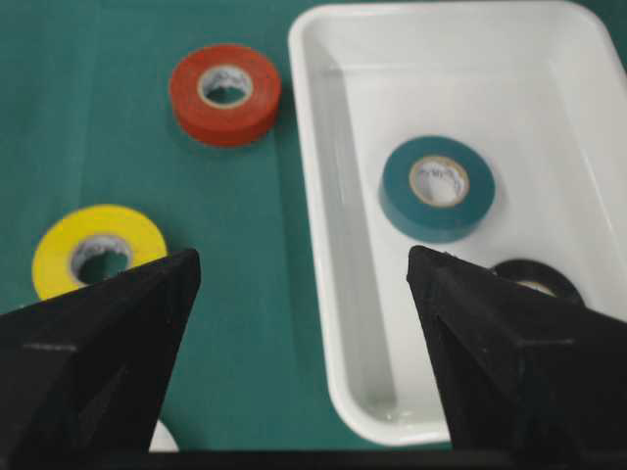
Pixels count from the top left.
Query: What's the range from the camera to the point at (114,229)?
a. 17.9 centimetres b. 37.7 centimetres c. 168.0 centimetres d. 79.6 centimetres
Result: b
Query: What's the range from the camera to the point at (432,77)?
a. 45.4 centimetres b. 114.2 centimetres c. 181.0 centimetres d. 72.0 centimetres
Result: a
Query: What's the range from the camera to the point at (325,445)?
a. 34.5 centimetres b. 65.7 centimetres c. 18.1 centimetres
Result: a
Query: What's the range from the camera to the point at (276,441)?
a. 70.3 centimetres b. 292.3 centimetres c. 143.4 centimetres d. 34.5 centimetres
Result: d
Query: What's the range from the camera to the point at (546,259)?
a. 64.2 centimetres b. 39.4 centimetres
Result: b
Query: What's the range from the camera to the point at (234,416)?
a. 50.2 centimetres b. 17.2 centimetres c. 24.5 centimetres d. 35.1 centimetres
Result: d
